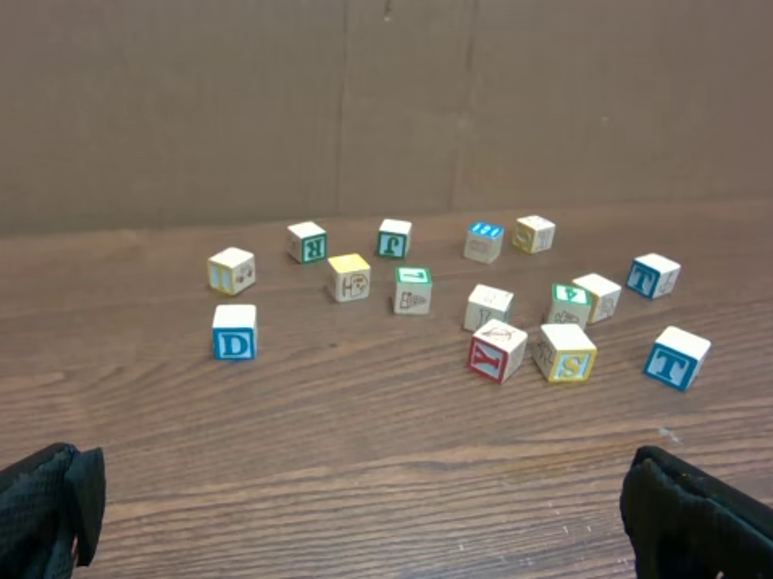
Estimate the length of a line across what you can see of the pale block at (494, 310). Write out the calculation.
True size ≈ 3.5 cm
Endpoints: (467, 306), (511, 314)
Apparent size = sqrt((511 - 467)^2 + (314 - 306)^2) = 45 px
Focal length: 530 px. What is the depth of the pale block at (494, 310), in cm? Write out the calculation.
Distance = focal length * true size / apparent size = 530 * 3.5 / 45 = 41.2 cm
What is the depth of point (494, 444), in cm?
32.7
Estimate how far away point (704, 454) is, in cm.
32.5
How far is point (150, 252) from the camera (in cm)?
54.0
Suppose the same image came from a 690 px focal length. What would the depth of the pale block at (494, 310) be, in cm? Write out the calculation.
Distance = focal length * true size / apparent size = 690 * 3.5 / 45 = 53.7 cm
